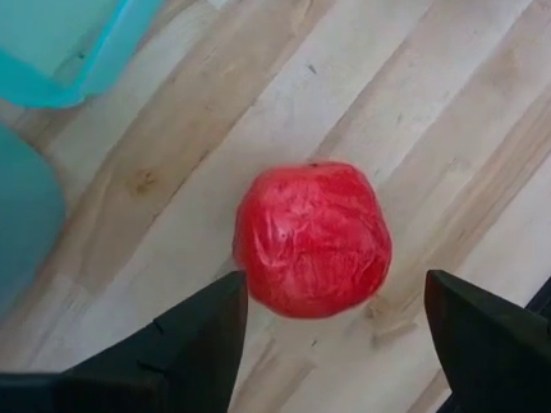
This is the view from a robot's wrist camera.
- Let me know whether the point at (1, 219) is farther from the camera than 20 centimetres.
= Nope.
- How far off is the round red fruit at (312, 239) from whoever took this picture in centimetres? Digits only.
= 17.4
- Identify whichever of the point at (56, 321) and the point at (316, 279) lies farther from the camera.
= point at (56, 321)
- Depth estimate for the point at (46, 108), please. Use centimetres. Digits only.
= 22.2
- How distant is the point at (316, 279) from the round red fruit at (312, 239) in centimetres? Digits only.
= 1.7
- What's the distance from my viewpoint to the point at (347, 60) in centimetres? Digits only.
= 23.5
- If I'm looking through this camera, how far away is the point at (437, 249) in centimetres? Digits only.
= 26.2
